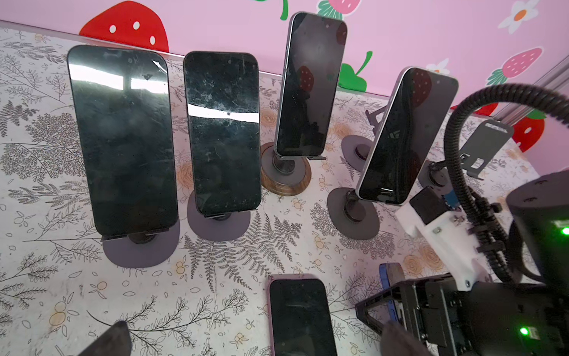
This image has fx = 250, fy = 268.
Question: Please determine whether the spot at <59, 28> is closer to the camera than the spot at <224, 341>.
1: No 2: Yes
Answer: 1: No

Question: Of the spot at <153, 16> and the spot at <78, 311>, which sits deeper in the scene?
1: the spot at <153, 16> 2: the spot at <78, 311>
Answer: 1: the spot at <153, 16>

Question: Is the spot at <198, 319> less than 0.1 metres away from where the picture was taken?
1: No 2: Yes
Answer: 1: No

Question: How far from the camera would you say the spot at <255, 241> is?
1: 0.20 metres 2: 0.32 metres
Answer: 2: 0.32 metres

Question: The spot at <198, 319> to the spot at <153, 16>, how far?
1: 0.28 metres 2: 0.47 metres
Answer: 2: 0.47 metres

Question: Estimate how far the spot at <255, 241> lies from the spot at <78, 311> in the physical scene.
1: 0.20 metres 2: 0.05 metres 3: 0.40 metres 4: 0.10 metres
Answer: 1: 0.20 metres

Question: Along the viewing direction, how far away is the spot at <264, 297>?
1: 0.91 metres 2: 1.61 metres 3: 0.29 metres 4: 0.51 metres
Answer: 3: 0.29 metres

